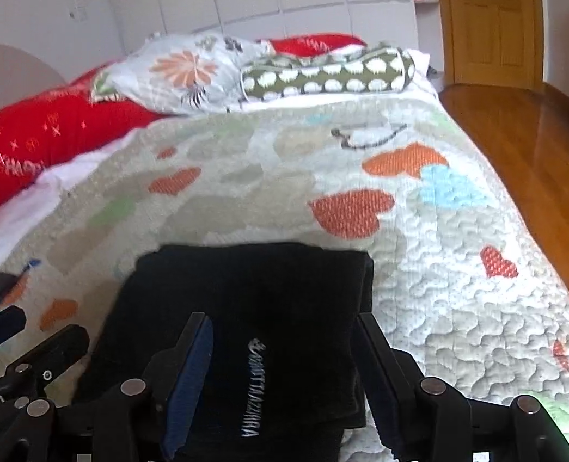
1. I'd like the distance from the camera to the white lettering. (Unit: meters)
Answer N/A if you can't see it.
0.18
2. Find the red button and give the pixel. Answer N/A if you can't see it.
N/A
3. Tell me the distance from the camera to the surface at 448,37. (Unit: meters)
2.19
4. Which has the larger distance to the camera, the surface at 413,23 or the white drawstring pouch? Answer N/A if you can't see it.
N/A
